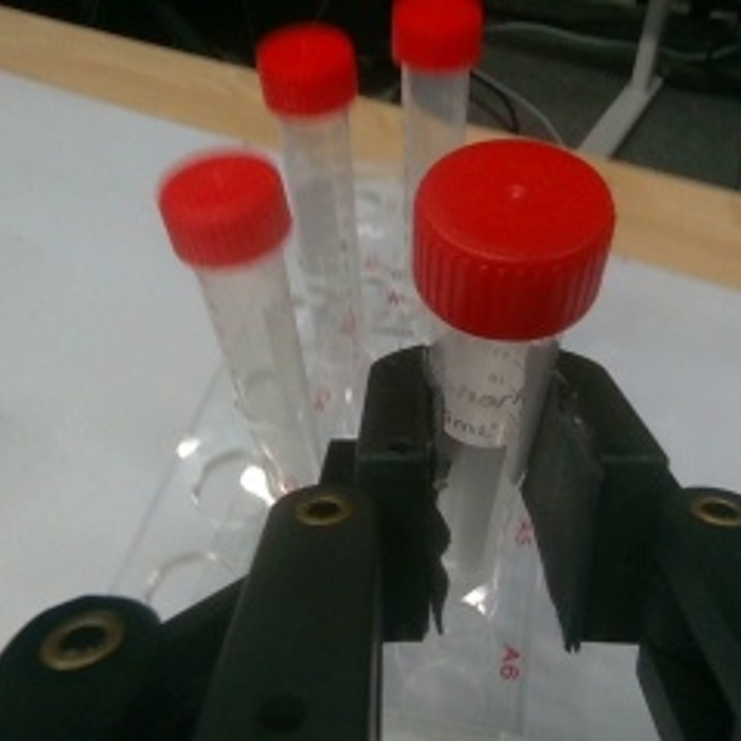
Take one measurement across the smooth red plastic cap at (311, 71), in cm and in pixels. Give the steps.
Physical span ≈ 2.0 cm
Endpoints: (257, 71), (353, 71)
Span in the image = 353 - 257 = 96 px
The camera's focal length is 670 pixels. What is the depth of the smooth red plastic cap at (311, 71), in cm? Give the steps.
Depth = focal length * physical span / span in the image = 670 * 2.0 / 96 = 14.0 cm
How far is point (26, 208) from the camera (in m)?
0.321
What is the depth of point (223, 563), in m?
0.202
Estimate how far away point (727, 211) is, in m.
0.336
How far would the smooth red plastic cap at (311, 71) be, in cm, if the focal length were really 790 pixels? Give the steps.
Depth = focal length * physical span / span in the image = 790 * 2.0 / 96 = 16.5 cm
